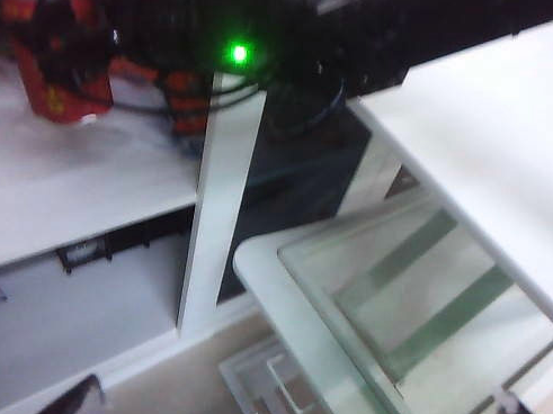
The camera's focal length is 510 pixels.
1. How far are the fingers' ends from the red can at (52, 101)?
40.8 cm.
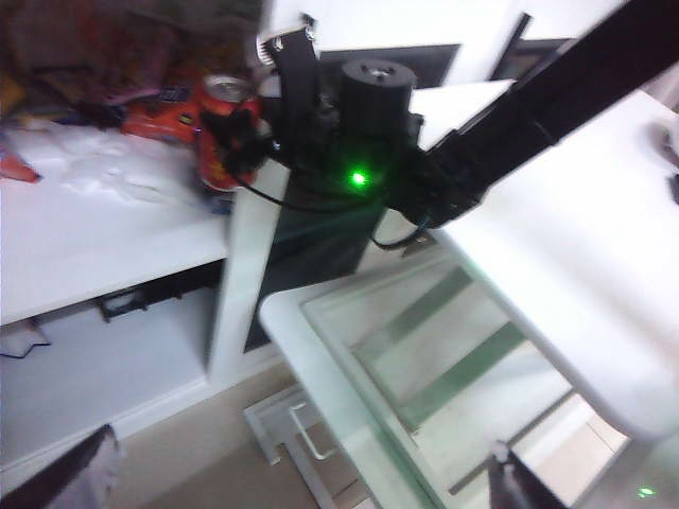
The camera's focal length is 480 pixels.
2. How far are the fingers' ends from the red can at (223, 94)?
44.9 cm.
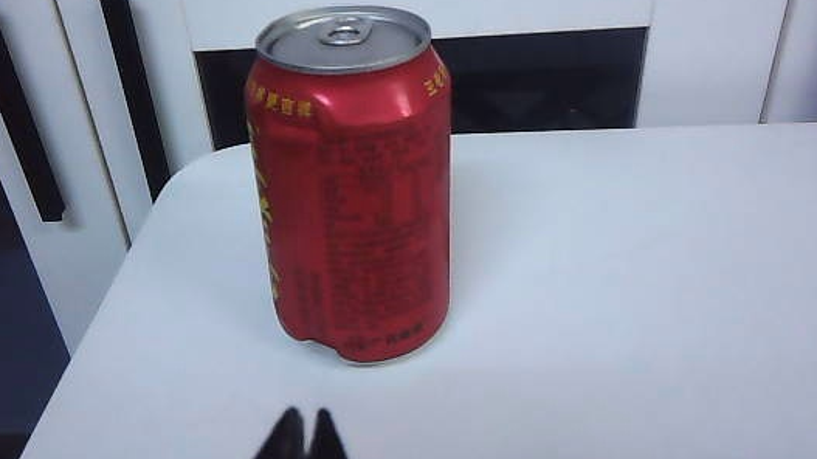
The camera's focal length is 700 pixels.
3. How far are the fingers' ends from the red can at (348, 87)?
10.9 cm.
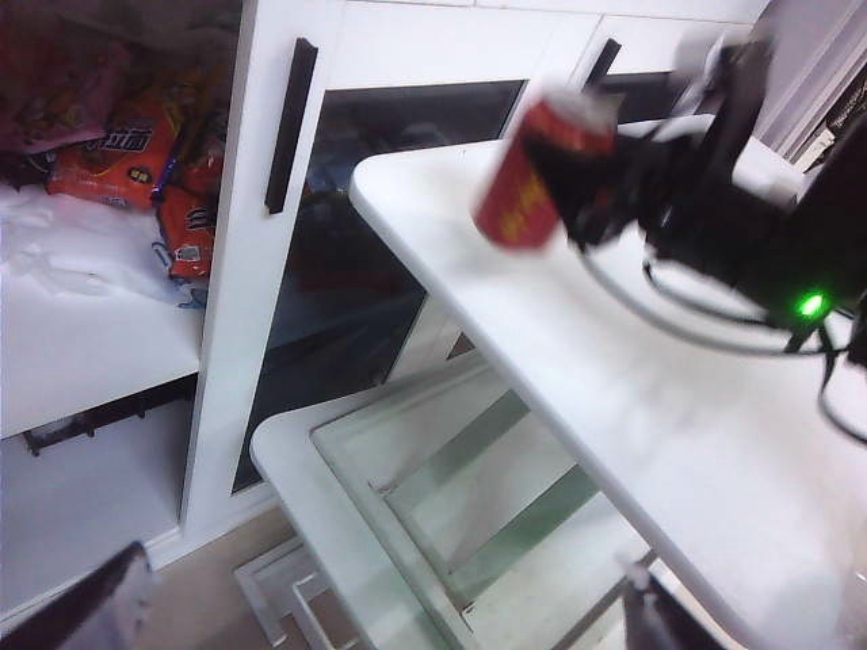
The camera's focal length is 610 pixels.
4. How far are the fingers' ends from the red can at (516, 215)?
33.8 cm.
